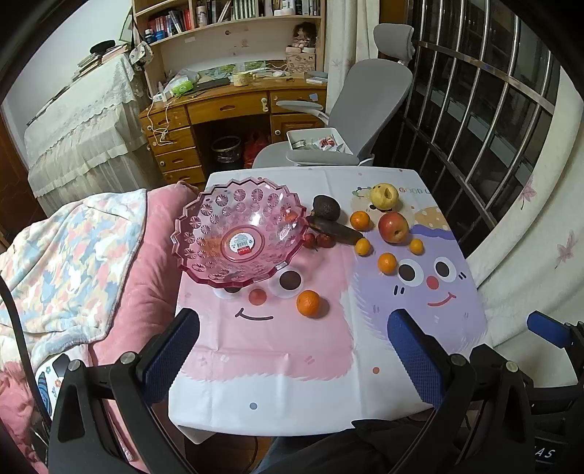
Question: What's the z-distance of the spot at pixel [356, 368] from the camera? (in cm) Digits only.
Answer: 33.1

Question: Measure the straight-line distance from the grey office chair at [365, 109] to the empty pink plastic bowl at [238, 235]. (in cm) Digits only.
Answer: 64.7

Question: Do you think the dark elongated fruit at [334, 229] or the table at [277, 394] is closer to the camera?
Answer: table

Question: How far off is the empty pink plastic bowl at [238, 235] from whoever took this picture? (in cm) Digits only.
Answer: 49.2

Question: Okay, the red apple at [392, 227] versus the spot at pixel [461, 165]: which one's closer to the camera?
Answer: red apple at [392, 227]

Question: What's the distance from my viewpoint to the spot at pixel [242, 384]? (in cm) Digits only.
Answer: 31.9

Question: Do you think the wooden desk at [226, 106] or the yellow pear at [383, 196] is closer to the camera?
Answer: yellow pear

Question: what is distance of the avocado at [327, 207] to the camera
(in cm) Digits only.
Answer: 47.4

